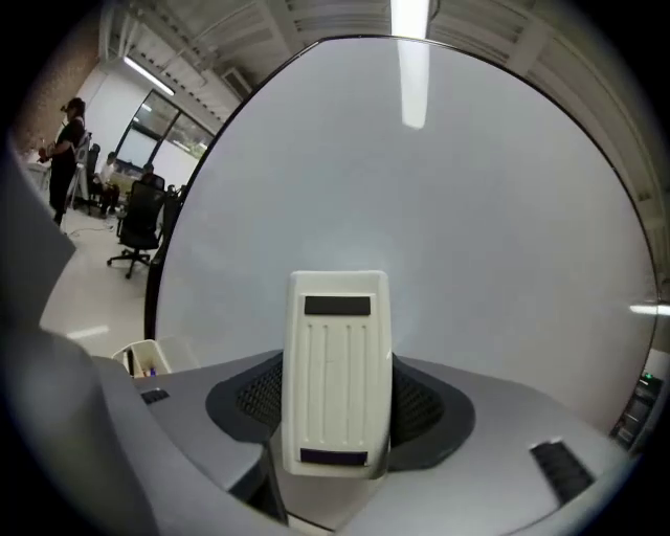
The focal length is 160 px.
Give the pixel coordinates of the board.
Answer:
[470,230]

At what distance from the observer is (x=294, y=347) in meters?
0.068

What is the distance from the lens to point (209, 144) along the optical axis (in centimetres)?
16.2

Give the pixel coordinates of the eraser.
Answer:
(337, 366)
